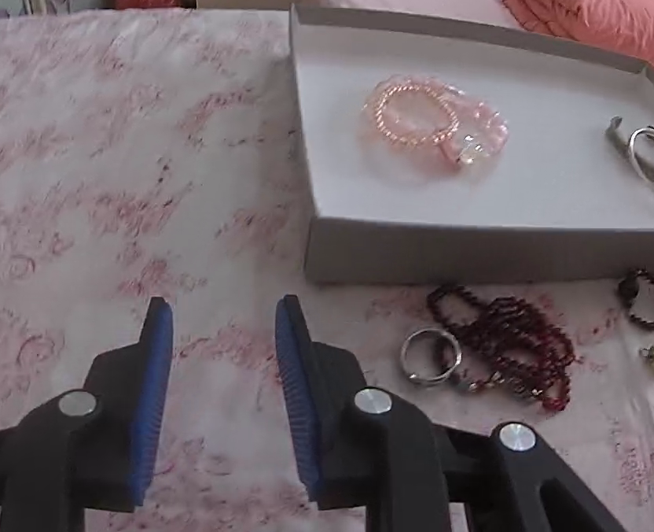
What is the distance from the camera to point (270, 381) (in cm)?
15.8

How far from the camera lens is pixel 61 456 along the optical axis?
0.062 metres

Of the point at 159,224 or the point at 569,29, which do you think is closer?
the point at 159,224

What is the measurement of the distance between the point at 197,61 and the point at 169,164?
0.369ft

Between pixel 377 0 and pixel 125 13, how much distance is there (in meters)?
1.083

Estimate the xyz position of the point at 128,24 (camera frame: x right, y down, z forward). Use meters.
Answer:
(-0.155, -0.194, 0.330)

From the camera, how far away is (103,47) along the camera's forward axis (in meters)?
0.300

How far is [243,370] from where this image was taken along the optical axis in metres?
0.159

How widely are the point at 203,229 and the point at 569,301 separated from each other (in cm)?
16.4

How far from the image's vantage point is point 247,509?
0.424ft

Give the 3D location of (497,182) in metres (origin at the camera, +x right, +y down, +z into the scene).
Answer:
(0.092, -0.041, 0.242)

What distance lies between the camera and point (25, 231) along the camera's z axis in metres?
0.181

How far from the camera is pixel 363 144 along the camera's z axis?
0.809ft

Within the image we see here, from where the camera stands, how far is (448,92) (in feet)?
0.915

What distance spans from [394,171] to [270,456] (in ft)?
0.491

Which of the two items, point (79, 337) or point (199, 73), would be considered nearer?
point (79, 337)

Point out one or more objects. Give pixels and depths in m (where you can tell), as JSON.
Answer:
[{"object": "silver ring", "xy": [429, 356]}, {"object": "dark red bead string", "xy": [512, 346]}, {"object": "grey tray", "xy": [540, 244], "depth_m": 0.176}]

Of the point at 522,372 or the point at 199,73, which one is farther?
the point at 199,73
